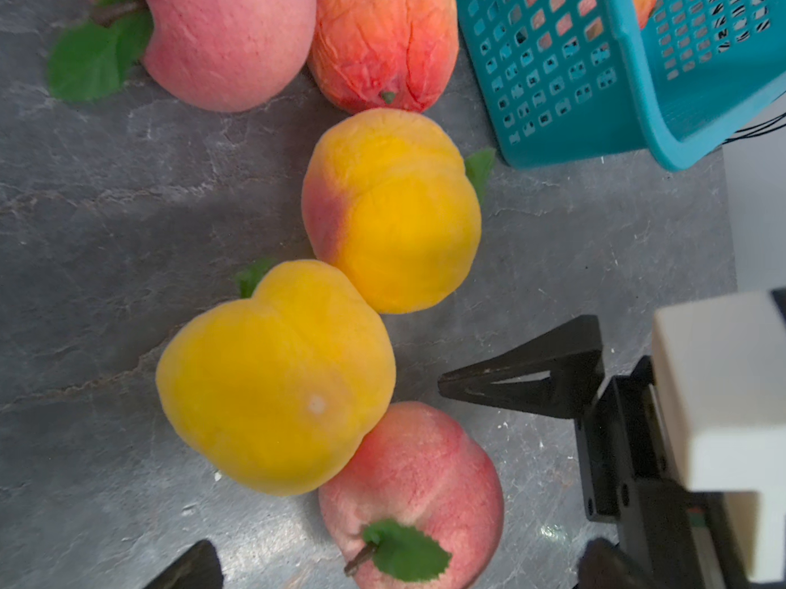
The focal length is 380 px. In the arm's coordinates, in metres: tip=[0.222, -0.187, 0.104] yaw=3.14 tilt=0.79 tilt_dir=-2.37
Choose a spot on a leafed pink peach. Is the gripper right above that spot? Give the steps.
Leafed pink peach: pixel (412, 502)
Where the gripper would land: (275, 468)
Offset right in the image ≈ 0.027 m
Offset up in the image ≈ -0.002 m
Image right, in the arm's axes = (cos(yaw), sin(yaw)) = (cos(3.14), sin(3.14)) = (-1.000, 0.002)
Image up, in the arm's axes = (-sin(yaw), cos(yaw)) = (-0.002, -1.000)
Move = offset right · image right + offset up · image up = 0.027 · (-1.000, 0.002) + (-0.002) · (-0.002, -1.000) = (-0.027, 0.002) m
Target = tip + move = (0.222, -0.187) + (-0.027, 0.002) = (0.195, -0.185) m
Distance to move = √((-0.027)² + 0.002²) = 0.027 m
Lined up (within 0.02 m)? 0.027 ≥ 0.02, so no
